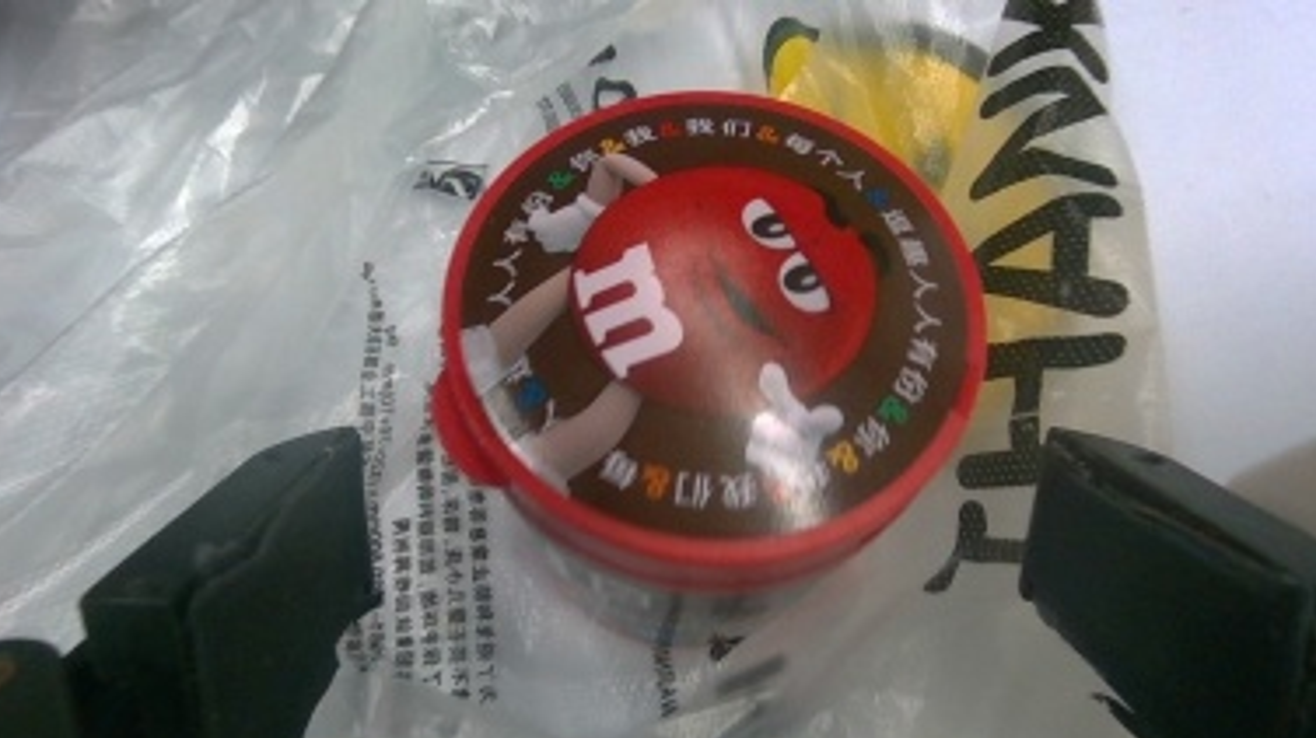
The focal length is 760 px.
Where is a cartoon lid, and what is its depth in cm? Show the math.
Pixel: (715, 341)
Edge pixels: (446, 328), (981, 328)
Span in pixels = 981 - 446 = 535 px
True span ≈ 6.1 cm
Distance from the camera = focal length * true span / span in pixels = 760 * 6.1 / 535 = 8.7 cm
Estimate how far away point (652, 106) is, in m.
0.100
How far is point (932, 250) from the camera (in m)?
0.090
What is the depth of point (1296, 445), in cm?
16.1
